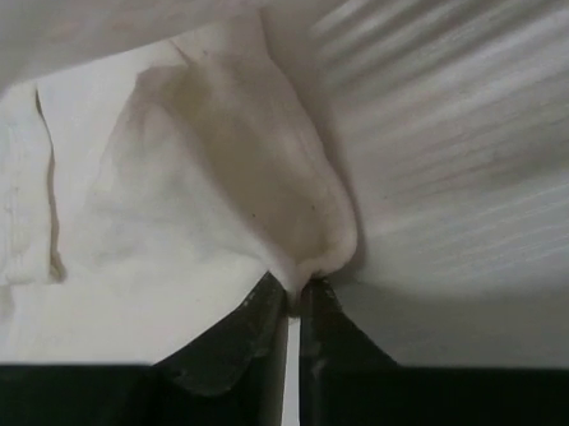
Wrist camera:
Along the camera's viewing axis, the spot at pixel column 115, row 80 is 19.1 centimetres out.
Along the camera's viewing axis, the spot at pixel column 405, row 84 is 12.3 centimetres out.
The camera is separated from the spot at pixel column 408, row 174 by 12.7 centimetres.
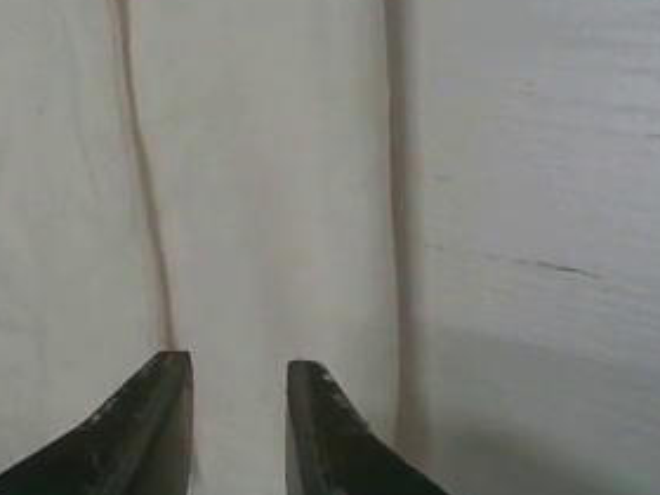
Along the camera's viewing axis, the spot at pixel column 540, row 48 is 17.2 centimetres out.
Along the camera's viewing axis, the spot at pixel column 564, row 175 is 17.2 centimetres out.
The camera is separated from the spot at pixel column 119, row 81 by 23.6 centimetres.
